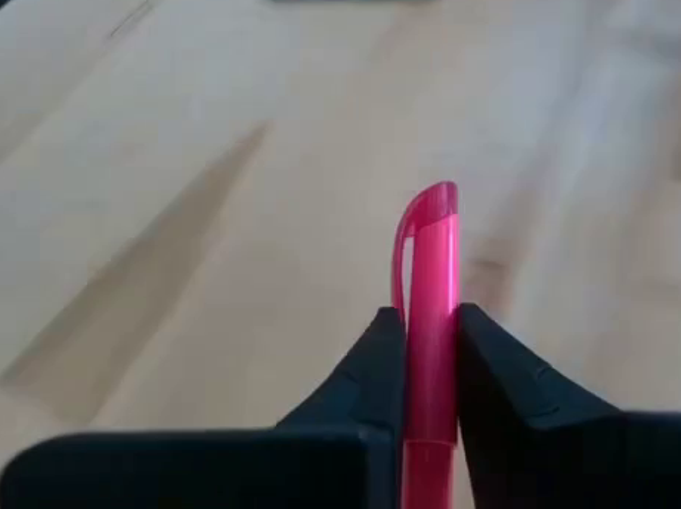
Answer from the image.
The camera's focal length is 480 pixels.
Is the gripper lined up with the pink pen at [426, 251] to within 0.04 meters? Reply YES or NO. YES
